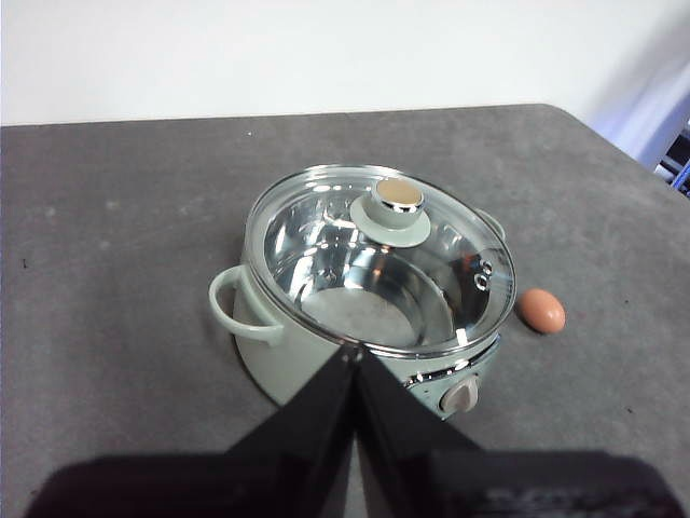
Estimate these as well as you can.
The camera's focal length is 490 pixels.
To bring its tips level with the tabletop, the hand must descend 29.8 centimeters.
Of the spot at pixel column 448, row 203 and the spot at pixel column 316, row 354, the spot at pixel column 448, row 203 is higher.
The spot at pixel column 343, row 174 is 13.5 centimeters above the tabletop.
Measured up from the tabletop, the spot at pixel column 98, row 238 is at 0.0 centimeters.
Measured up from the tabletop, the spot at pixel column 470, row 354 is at 12.6 centimeters.
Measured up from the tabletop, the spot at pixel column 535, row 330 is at 0.0 centimeters.
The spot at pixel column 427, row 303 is 4.2 centimeters above the tabletop.
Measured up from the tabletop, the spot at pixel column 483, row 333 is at 13.4 centimeters.
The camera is 40.6 centimeters above the tabletop.
